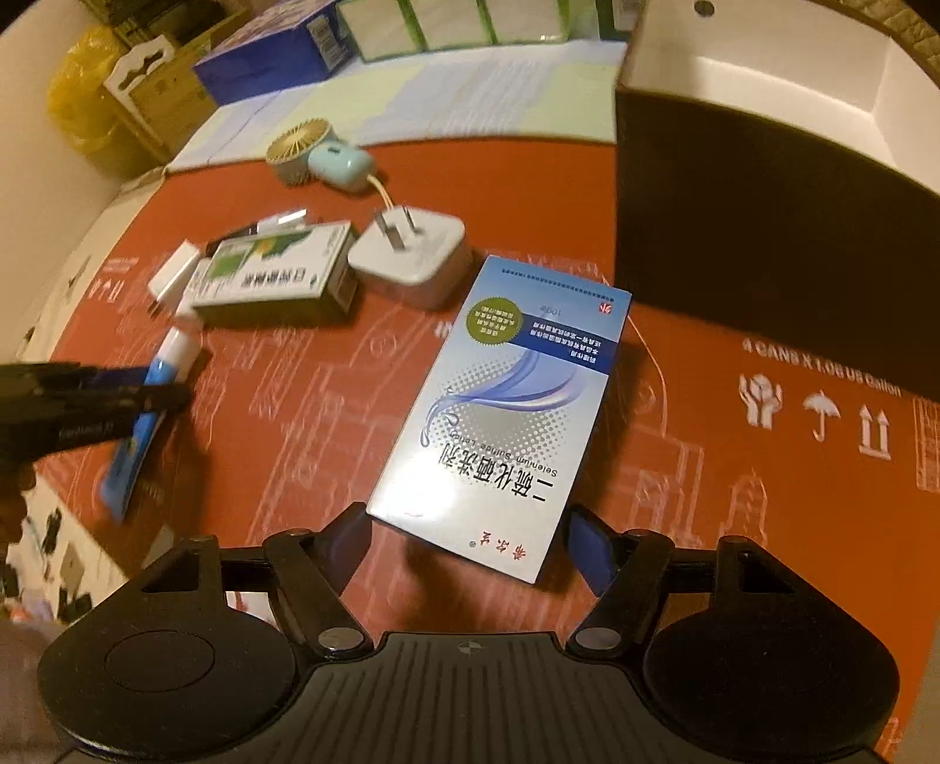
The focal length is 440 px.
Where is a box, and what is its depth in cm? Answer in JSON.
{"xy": [481, 468], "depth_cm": 13.0}
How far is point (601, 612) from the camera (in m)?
0.064
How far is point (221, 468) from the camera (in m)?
0.225
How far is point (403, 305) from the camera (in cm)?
23.9
